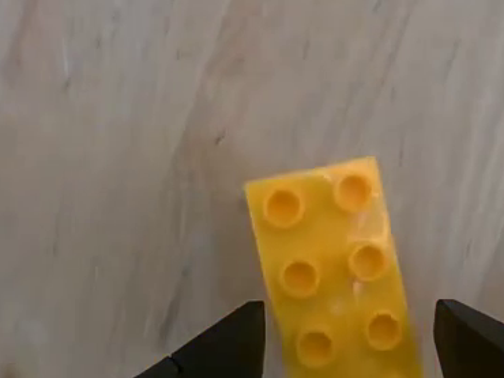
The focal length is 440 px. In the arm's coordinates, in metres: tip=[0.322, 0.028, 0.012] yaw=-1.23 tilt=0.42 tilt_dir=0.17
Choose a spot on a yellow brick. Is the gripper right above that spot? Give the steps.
Yellow brick: pixel (318, 207)
Going straight down, the gripper lands at: (348, 316)
Error right in the image: about -0.009 m
Error up in the image: about 0.025 m
Image right, in the arm's axes = (cos(yaw), sin(yaw)) = (cos(-1.23), sin(-1.23)) = (0.334, -0.942)
Image up, in the arm's axes = (-sin(yaw), cos(yaw)) = (0.942, 0.334)
Move = error right * image right + error up * image up = -0.009 * (0.334, -0.942) + 0.025 * (0.942, 0.334) = (0.021, 0.017) m
Goal = tip + move = (0.322, 0.028) + (0.021, 0.017) = (0.343, 0.045) m
Length of the move = sqrt(0.021^2 + 0.017^2) = 0.027 m
Lined up (within 0.02 m)? 0.027 >= 0.02, so no
